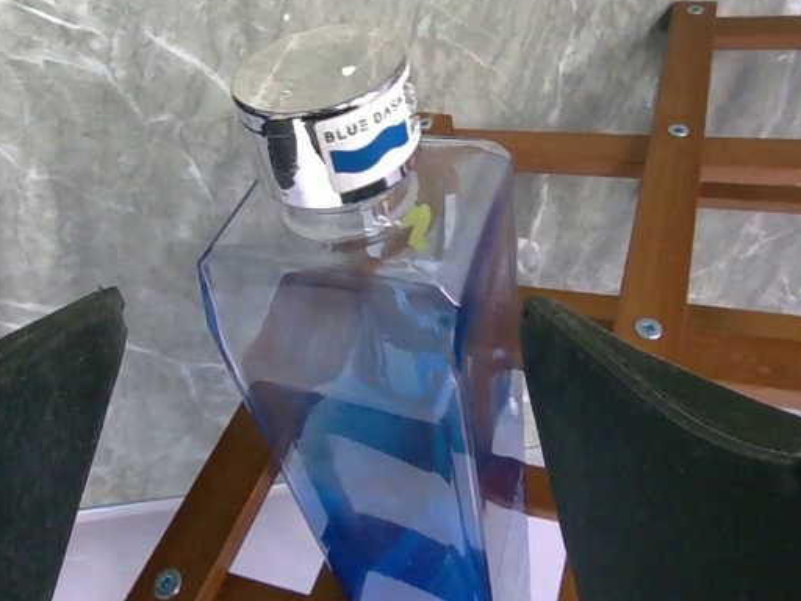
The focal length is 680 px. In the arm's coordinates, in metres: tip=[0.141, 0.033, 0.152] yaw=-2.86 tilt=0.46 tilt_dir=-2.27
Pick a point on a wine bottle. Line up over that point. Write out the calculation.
Wine bottle: at (373, 368)
Spot straight below the gripper: (316, 308)
Error right in the picture ≈ 0.007 m
Error up in the picture ≈ -0.006 m
Picture right, in the arm's axes = (cos(yaw), sin(yaw)) = (cos(-2.86), sin(-2.86)) = (-0.961, -0.278)
Picture up, in the arm's axes = (-sin(yaw), cos(yaw)) = (0.278, -0.961)
Move = error right · picture right + error up · picture up = 0.007 · (-0.961, -0.278) + (-0.006) · (0.278, -0.961) = (-0.008, 0.004) m
New position = tip + move = (0.141, 0.033) + (-0.008, 0.004) = (0.133, 0.037) m
Distance to move = √((-0.008)² + 0.004²) = 0.009 m
Lined up to begin with (within 0.02 m)? 0.009 < 0.02, so yes
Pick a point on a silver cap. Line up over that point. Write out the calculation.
Silver cap: at (326, 110)
Spot straight below the gripper: (316, 308)
Error right in the picture ≈ 0.001 m
Error up in the picture ≈ 0.051 m
Picture right, in the arm's axes = (cos(yaw), sin(yaw)) = (cos(-2.86), sin(-2.86)) = (-0.961, -0.278)
Picture up, in the arm's axes = (-sin(yaw), cos(yaw)) = (0.278, -0.961)
Move = error right · picture right + error up · picture up = 0.001 · (-0.961, -0.278) + 0.051 · (0.278, -0.961) = (0.013, -0.049) m
New position = tip + move = (0.141, 0.033) + (0.013, -0.049) = (0.154, -0.016) m
Distance to move = √(0.013² + (-0.049)²) = 0.051 m
Lined up to begin with (within 0.02 m)? 0.051 ≥ 0.02, so no
